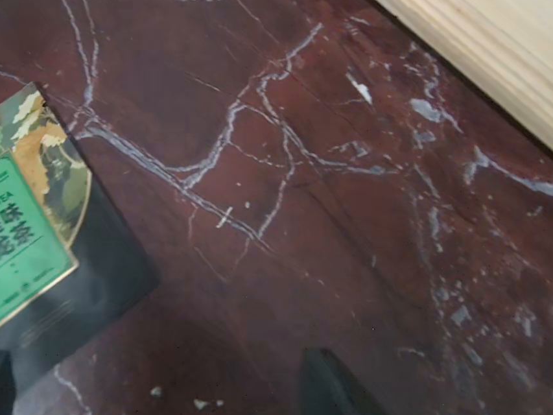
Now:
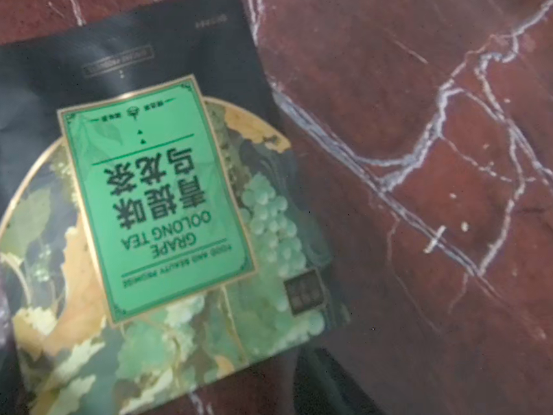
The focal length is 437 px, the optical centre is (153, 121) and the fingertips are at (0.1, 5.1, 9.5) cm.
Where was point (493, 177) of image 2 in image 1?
[269, 166]
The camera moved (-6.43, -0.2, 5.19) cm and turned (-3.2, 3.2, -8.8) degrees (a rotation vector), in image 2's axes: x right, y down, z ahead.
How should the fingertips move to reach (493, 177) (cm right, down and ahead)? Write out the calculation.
Match in image 1: (269, 166)
Lens distortion: small
With the camera's turn undone = (269, 166) rotated by (3.2, -3.2, 8.8) degrees = (237, 156)
Disparity in x = 237 − 493 = -256 px
Pixels from centre = 237 − 153 = 84 px
Depth = (focal length × move right − pixels from centre × move ahead) ÷ disparity = (437 × (-6.43) − 84 × 5.19) ÷ (-256) = (-2809.91 − 435.96) ÷ (-256) = -3245.87 ÷ (-256) = 12.7 cm
Right of the camera = (x − centre x) × depth ÷ focal length = (493 − 153) × 12.7 ÷ 437 = 9.9 cm
Down from the camera = (y − centre y) × depth ÷ focal length = (177 − 121) × 12.7 ÷ 437 = 1.6 cm
From the fingertips = (right, down, depth) − fingertips = (9.9, 1.6, 12.7) − (0.1, 5.1, 9.5) = (9.8, -3.5, 3.2) cm
Would closing now pinch that exact spot? no
